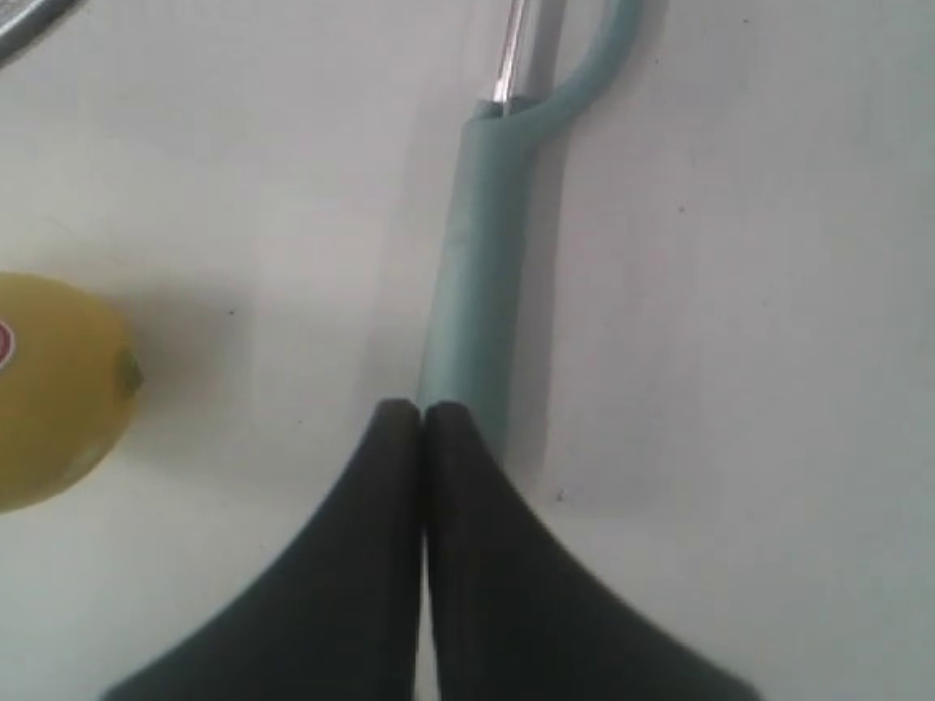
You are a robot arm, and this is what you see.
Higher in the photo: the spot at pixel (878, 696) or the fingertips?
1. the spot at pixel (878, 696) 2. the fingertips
2
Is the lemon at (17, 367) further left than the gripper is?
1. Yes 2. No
1
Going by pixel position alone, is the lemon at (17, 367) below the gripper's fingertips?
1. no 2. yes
1
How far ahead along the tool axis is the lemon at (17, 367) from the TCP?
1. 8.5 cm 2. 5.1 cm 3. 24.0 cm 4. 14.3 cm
2
